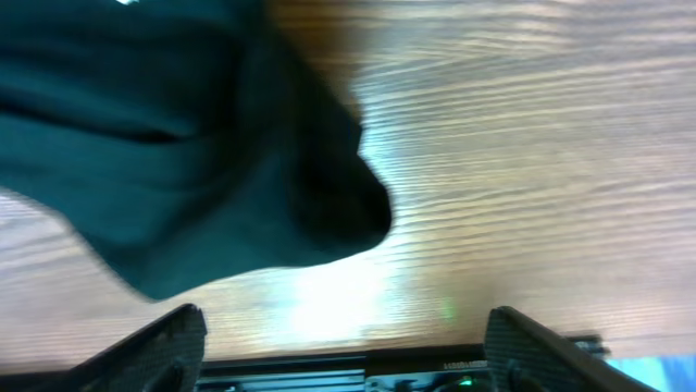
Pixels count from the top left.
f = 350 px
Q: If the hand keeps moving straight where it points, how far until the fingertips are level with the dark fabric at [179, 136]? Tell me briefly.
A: The axial distance from the jaws to the dark fabric at [179, 136] is 10.5 cm.
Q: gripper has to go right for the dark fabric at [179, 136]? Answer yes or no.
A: no
